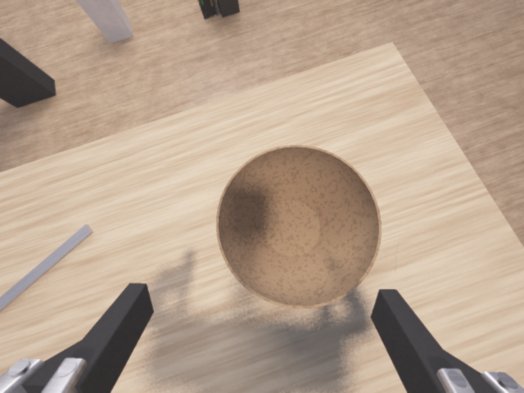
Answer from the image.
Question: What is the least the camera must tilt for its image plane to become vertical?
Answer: 75°

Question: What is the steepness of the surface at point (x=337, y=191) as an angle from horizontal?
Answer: 58°

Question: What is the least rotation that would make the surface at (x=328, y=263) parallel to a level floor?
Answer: 53°

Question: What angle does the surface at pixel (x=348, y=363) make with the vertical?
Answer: 90°

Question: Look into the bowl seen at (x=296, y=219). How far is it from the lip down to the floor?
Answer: 5.2 cm

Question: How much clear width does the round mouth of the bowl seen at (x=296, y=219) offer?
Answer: 11.3 cm

